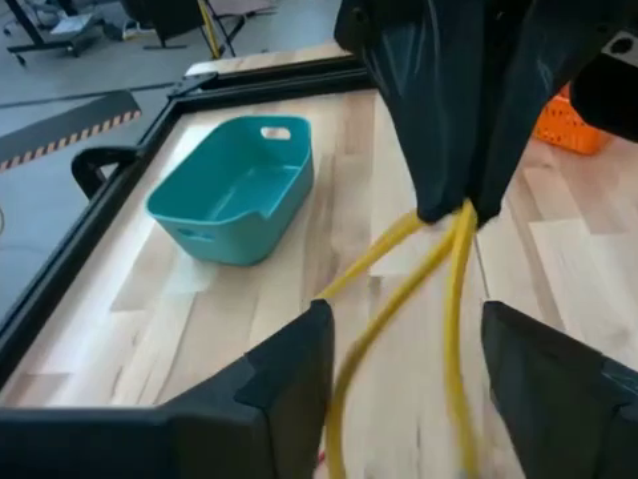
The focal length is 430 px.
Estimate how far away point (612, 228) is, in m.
0.34
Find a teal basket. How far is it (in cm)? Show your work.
Location: (223, 205)
Edges: (184, 249), (309, 124)
Apparent span = sqrt((309 - 184)**2 + (249 - 124)**2) = 177 px
Physical span ~ 16.3 cm
Distance = focal length * physical span / apparent span = 430 * 16.3 / 177 = 39.6 cm
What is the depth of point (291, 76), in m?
0.61
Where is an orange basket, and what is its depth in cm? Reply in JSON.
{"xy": [562, 131], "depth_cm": 40.2}
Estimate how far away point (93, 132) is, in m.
2.64
